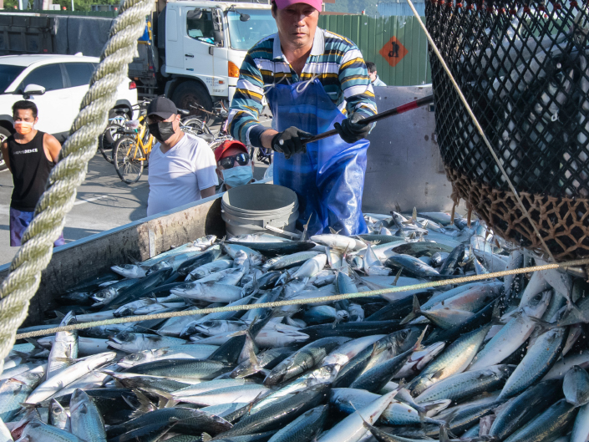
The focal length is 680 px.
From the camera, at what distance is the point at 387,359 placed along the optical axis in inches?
115

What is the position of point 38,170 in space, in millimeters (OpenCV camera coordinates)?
(-2333, -466, 6650)

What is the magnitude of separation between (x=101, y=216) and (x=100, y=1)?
78484 mm

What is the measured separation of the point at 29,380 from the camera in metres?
3.31

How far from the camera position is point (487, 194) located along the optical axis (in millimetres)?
2014

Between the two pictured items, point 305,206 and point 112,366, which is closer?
point 112,366

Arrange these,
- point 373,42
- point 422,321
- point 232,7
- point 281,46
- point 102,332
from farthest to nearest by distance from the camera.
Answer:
1. point 373,42
2. point 232,7
3. point 281,46
4. point 102,332
5. point 422,321

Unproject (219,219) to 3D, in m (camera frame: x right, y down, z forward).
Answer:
(-0.60, -0.01, 5.79)

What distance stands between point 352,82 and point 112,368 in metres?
2.27

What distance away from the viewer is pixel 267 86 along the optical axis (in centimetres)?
472

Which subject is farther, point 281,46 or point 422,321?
point 281,46

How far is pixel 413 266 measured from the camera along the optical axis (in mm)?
4001

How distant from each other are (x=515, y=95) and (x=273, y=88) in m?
2.93

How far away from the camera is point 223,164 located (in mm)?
9455

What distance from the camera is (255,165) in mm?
12767

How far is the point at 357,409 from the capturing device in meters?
2.54

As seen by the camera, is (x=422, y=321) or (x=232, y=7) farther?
(x=232, y=7)

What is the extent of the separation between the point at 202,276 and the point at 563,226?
114 inches

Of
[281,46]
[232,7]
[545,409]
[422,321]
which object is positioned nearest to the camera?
[545,409]

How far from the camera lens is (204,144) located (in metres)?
6.28

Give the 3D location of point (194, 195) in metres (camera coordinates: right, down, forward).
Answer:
(-0.86, -0.22, 6.19)

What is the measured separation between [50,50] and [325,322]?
21.6 m

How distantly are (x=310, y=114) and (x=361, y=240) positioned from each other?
0.92 meters
